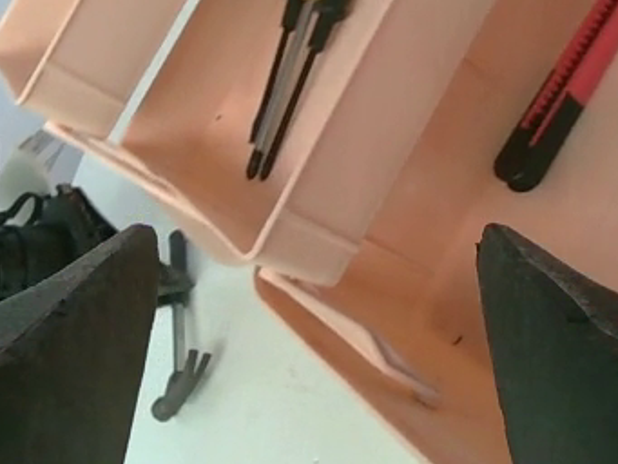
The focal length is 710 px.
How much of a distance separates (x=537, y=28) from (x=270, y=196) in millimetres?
178

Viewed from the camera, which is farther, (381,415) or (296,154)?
(296,154)

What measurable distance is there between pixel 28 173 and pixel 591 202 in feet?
1.377

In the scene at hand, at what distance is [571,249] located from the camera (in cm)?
34.8

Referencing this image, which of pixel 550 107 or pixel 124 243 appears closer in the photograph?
pixel 124 243

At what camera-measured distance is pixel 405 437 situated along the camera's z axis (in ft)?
0.807

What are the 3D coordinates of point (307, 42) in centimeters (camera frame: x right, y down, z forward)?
(-0.1, -9.4, 34.5)

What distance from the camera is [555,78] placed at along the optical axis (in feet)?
1.228

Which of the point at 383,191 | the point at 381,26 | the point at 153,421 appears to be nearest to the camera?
the point at 381,26

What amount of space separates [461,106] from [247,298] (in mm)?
235

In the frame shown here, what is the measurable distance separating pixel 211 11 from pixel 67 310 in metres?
0.311

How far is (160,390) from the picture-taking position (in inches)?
22.65

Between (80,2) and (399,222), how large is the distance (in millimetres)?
191

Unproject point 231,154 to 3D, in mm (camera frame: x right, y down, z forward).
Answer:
(-41, -41, 376)

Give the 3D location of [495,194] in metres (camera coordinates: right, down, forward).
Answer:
(0.104, -0.021, 0.392)

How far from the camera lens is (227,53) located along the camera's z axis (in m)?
0.392

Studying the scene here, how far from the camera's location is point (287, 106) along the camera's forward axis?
0.340 metres

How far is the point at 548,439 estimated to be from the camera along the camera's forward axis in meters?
0.108

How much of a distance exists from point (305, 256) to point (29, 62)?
0.273m

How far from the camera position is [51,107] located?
0.320m

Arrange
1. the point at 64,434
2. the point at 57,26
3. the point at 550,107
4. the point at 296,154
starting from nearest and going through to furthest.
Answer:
the point at 64,434 → the point at 296,154 → the point at 550,107 → the point at 57,26

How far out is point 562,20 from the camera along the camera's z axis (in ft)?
1.259

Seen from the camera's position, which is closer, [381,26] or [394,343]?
[381,26]
